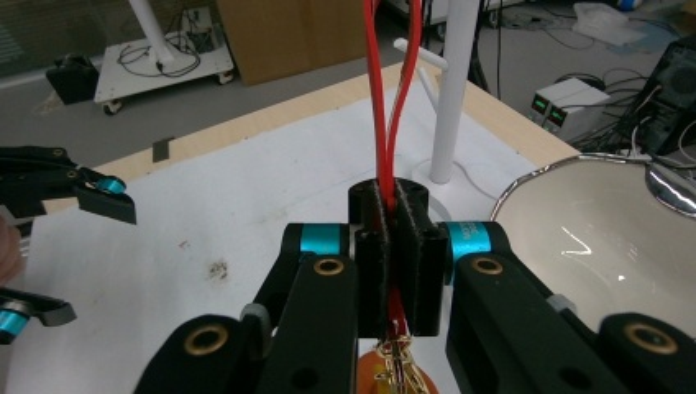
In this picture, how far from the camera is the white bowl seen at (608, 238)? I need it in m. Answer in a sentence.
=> From where the picture was taken, the white bowl seen at (608, 238) is about 0.249m away.
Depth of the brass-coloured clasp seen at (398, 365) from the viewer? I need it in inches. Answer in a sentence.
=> From the viewpoint of this photo, the brass-coloured clasp seen at (398, 365) is 3.5in away.
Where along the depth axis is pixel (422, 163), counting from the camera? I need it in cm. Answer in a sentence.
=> Relative to the camera, pixel (422, 163) sits at a depth of 38.0cm.
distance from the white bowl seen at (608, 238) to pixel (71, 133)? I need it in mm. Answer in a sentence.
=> In the real scene, the white bowl seen at (608, 238) and pixel (71, 133) are separated by 2130mm, point to point.
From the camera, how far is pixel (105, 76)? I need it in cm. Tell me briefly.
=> The estimated depth of pixel (105, 76) from the camera is 189.4cm.
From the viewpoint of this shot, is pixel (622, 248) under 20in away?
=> yes
